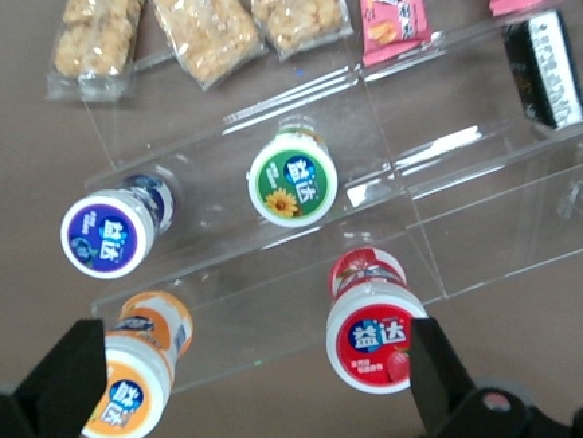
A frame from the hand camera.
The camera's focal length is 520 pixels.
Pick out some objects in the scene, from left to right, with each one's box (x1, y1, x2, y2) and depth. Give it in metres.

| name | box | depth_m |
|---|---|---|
| white bottle orange label | [87, 360, 153, 437] | 0.271 |
| white bottle green label | [257, 149, 330, 219] | 0.318 |
| white bottle red cap | [326, 249, 427, 394] | 0.262 |

